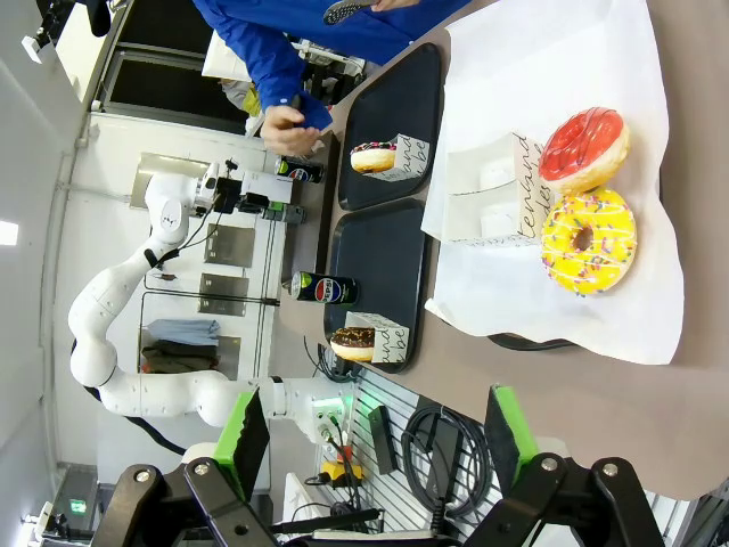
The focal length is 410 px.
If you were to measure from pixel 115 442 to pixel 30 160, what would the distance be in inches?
109.17

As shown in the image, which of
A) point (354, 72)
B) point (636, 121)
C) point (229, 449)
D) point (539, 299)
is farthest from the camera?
point (354, 72)

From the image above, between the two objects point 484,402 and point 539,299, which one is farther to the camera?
point 484,402

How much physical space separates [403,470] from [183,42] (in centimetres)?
476.9

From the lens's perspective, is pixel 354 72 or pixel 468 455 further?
pixel 354 72

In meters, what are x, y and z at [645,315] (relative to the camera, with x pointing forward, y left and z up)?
(0.264, -0.213, -0.025)

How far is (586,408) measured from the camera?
32.1cm

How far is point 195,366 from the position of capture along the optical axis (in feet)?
13.058

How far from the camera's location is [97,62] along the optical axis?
10.386ft

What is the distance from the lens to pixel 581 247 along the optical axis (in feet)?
1.014

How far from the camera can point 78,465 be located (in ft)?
11.036

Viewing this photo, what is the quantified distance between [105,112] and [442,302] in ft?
14.808

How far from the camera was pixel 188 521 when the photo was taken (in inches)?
3.47

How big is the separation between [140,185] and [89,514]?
3.443 metres

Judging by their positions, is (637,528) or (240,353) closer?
(637,528)

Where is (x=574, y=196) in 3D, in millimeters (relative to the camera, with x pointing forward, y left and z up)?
(309, -174, 71)

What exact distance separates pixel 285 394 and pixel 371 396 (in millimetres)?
249

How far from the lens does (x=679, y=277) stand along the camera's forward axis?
23.8 cm

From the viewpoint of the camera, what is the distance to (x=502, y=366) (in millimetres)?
422

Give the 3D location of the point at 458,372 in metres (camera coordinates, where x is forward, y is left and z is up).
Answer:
(0.485, -0.113, -0.110)

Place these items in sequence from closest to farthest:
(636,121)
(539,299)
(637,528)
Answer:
(637,528)
(636,121)
(539,299)

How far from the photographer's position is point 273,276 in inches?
172.04

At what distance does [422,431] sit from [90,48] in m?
4.503
